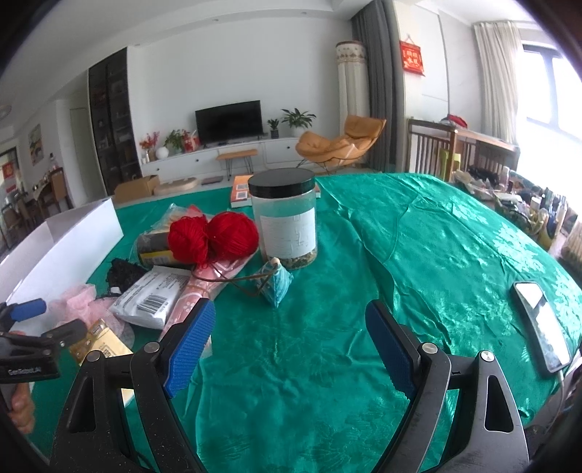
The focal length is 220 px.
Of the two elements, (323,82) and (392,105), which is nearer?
(392,105)

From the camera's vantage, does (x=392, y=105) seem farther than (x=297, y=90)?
No

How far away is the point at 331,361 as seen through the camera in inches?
7.29

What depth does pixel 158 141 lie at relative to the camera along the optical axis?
8.859 feet

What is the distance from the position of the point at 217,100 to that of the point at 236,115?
360mm

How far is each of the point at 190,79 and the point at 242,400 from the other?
3.48 metres

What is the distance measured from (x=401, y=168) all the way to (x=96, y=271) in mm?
2876

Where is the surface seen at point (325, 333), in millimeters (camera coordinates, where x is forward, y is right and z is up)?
(215, 38, -94)

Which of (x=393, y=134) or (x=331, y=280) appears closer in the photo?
(x=331, y=280)

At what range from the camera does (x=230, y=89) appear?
8.194 ft

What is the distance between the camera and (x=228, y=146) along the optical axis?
9.045ft

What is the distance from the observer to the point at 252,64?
7.711 feet

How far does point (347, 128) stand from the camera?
2378 mm

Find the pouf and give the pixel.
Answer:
(78,302)

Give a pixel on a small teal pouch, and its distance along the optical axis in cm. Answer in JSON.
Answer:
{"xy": [276, 287], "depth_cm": 23.9}

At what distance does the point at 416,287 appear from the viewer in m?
0.25

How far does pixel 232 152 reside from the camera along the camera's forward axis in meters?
2.71

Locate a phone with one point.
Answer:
[542, 323]

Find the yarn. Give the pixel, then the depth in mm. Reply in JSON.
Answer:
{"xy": [215, 237], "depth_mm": 258}

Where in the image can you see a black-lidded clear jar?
[286, 218]

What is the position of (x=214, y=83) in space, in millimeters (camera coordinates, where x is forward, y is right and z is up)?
(2422, -1016, 2150)

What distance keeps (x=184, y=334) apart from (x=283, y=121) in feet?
10.44
